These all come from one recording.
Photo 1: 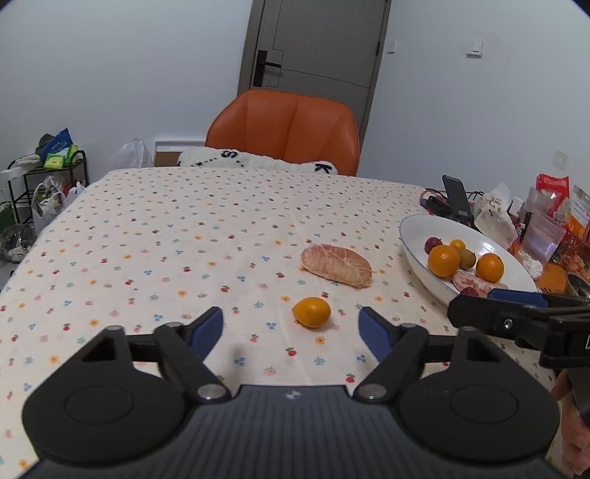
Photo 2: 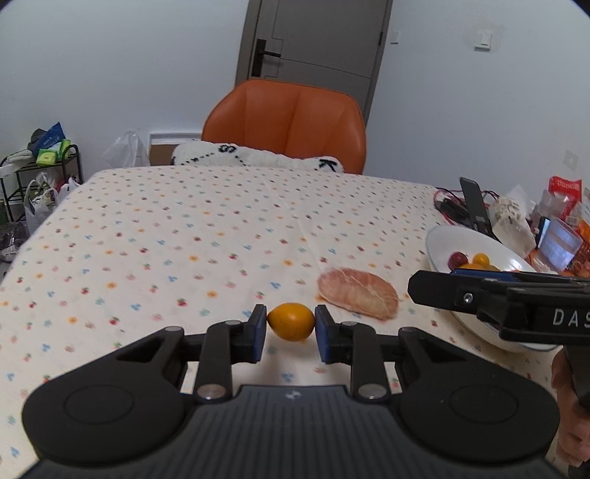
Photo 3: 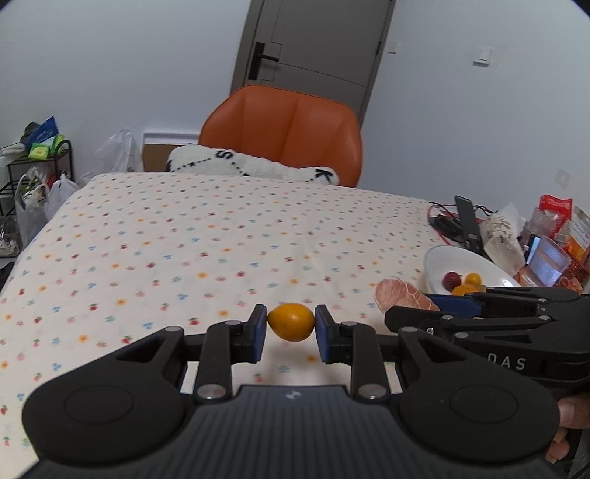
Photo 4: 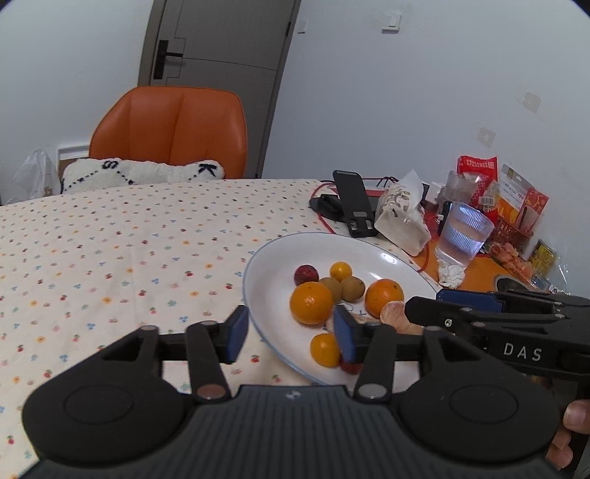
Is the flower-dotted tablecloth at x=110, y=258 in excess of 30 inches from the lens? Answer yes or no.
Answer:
No
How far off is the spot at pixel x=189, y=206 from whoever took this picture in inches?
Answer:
Around 15.3 inches
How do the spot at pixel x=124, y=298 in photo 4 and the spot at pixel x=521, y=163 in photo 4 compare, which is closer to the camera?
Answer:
The spot at pixel x=124, y=298 in photo 4
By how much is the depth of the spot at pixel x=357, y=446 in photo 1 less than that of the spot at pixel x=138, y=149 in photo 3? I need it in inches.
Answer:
48.7 inches
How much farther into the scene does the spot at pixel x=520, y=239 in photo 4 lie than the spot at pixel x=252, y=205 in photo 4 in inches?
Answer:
Around 2.9 inches
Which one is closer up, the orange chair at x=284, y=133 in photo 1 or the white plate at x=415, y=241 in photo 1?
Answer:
The white plate
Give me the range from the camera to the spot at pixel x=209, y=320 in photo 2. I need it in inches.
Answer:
Around 7.4 inches
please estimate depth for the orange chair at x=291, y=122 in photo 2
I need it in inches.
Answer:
Around 30.0 inches
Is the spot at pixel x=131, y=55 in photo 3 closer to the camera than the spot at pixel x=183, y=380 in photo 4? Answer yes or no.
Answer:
No
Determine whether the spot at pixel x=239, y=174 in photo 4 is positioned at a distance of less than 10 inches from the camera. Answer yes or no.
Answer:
No
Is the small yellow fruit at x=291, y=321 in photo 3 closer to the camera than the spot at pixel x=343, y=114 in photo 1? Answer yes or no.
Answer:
Yes
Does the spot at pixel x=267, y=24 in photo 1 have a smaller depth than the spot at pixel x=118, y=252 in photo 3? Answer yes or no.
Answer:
No
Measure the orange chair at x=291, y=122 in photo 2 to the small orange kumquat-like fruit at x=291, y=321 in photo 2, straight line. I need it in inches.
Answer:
Around 29.2 inches
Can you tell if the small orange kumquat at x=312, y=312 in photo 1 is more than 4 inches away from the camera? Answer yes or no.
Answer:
Yes
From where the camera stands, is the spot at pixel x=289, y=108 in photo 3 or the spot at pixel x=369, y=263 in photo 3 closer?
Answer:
The spot at pixel x=369, y=263 in photo 3
